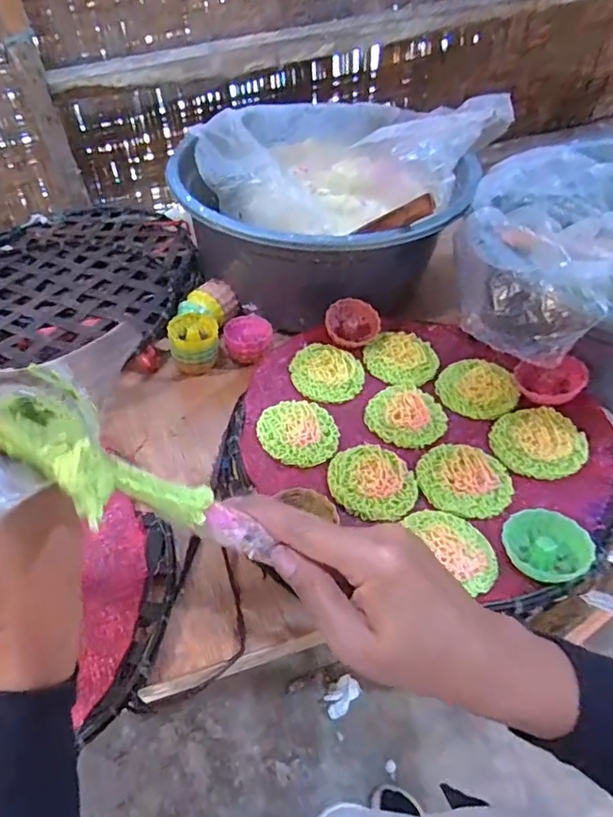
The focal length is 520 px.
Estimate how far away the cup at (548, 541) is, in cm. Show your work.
Endpoints: (502, 544), (595, 544)
Real size ≈ 7.5 cm
Apparent size = 595 - 502 = 93 px
Distance from the camera = focal length * real size / apparent size = 520 * 7.5 / 93 = 41.9 cm
